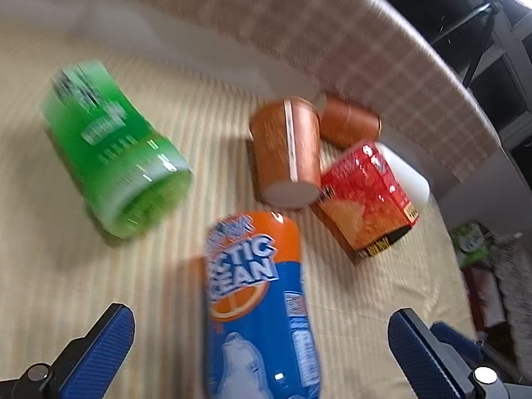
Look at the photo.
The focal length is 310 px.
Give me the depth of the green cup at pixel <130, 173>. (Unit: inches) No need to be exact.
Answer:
I'd estimate 6 inches.
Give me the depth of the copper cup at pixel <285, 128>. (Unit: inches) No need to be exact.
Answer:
I'd estimate 10 inches.
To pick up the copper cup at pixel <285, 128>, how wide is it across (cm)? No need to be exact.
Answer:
Probably around 6 centimetres.
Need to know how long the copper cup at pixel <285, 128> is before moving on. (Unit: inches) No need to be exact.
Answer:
Roughly 4 inches.
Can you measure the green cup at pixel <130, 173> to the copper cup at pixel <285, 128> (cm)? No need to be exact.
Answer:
~15 centimetres
